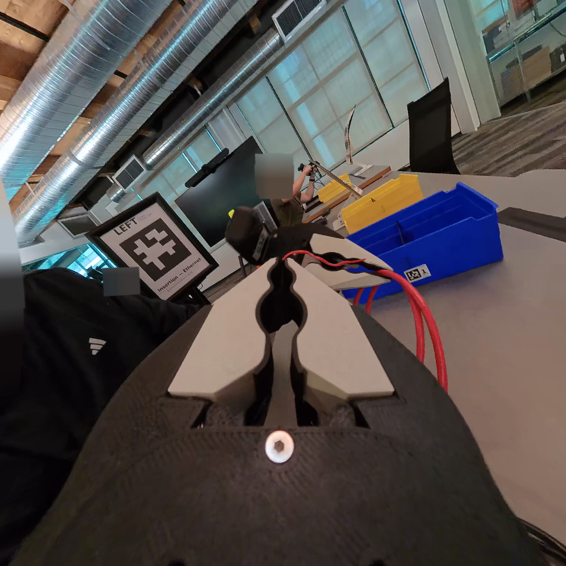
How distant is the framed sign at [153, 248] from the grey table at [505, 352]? About 870 millimetres
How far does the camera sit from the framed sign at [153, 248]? About 775 millimetres
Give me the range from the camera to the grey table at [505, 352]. About 290 millimetres
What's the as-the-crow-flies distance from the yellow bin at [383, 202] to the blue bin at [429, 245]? About 519 millimetres
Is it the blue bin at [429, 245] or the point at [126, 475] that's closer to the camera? The point at [126, 475]
